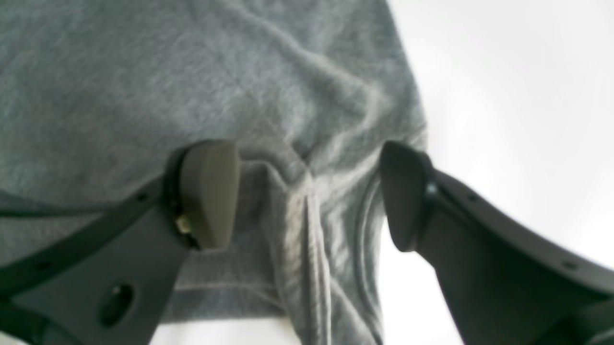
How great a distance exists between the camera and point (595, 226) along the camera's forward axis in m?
0.220

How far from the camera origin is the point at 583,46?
23.0 centimetres

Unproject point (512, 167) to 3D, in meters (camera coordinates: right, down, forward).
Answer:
(0.172, -0.005, 0.219)

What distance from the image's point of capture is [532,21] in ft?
0.738

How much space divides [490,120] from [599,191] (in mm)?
118

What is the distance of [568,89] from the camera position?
22.8cm

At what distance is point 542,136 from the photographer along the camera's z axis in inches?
8.80

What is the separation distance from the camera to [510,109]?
0.222 meters

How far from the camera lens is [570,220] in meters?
0.219

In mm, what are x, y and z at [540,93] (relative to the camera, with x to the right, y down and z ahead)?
(202, -69, 225)

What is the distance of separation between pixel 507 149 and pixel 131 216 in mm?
265

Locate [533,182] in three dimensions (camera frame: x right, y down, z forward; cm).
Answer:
(19.0, 0.8, 22.0)

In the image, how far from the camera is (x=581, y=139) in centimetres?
22.7

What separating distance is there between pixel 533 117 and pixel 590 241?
115 mm

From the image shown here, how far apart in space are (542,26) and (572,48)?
0.035 metres

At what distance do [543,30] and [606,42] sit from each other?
6.9 cm

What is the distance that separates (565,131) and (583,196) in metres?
0.059

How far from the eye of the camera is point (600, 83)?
0.232 metres
